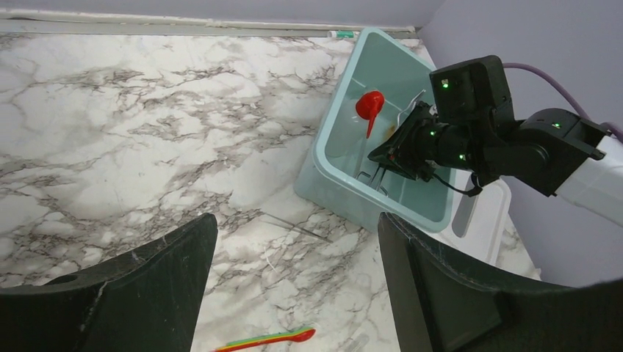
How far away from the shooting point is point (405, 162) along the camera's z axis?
45.6cm

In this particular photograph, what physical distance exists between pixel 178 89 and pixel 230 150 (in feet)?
0.412

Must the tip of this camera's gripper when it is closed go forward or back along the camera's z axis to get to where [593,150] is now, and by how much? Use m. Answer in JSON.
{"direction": "forward", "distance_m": 0.129}

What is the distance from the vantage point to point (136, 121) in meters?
0.447

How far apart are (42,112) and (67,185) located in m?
0.104

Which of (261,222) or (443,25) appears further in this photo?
(443,25)

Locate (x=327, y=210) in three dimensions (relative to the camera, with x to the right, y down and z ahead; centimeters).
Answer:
(2.1, 5.0, 52.8)

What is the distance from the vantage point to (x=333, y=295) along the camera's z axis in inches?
18.95

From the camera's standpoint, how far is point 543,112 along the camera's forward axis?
32.5 centimetres

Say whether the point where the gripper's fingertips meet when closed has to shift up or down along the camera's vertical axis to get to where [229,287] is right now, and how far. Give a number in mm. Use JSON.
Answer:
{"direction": "down", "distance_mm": 125}

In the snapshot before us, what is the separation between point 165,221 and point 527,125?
0.434 m

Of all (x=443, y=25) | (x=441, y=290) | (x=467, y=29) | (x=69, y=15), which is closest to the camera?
(x=441, y=290)

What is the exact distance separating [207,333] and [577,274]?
74.4cm

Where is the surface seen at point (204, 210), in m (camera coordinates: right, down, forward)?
(-0.154, 0.043, 0.445)

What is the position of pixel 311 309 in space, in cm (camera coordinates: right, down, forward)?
(-0.4, 18.8, 45.9)

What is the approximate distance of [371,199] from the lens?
395 mm

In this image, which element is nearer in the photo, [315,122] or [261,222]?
[261,222]

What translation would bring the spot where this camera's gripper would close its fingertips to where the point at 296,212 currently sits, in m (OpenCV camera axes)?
(-0.021, 0.033, 0.354)

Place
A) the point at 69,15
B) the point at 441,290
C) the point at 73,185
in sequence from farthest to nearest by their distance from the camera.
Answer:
the point at 69,15 → the point at 73,185 → the point at 441,290

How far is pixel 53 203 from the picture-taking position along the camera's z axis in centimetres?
37.4

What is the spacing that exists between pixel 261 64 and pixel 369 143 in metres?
0.247

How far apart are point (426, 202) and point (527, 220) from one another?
0.401 meters

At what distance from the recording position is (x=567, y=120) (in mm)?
309

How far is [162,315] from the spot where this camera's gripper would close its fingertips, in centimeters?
7.1

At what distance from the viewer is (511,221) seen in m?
0.734

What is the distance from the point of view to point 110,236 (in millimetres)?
386

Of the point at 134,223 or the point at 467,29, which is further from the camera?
the point at 467,29
